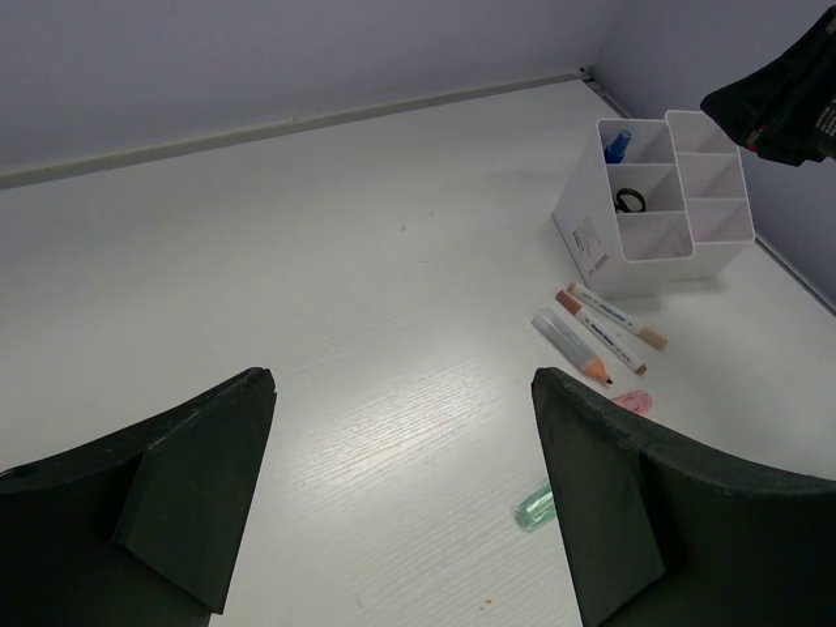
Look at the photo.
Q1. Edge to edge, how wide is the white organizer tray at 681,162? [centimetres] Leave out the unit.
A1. 22.3

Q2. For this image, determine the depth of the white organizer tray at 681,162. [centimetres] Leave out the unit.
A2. 58.6

